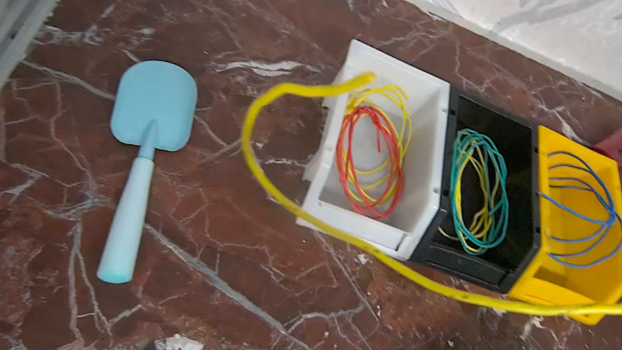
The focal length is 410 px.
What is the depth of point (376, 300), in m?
0.42
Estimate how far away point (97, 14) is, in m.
0.43
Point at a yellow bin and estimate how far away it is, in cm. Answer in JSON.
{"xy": [583, 289], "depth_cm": 48.1}
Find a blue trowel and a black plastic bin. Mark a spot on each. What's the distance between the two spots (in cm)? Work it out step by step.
Blue trowel: at (153, 114), depth: about 39.3 cm
Black plastic bin: at (494, 269), depth: about 42.7 cm
Gap across the image: about 37.2 cm
Depth gap = 42.7 - 39.3 = 3.4 cm
Distance = sqrt(gap across the image^2 + depth gap^2) = sqrt(37.2^2 + 3.4^2) = 37.4 cm
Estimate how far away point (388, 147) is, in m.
0.47
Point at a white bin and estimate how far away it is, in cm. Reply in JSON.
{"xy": [396, 233], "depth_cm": 40.4}
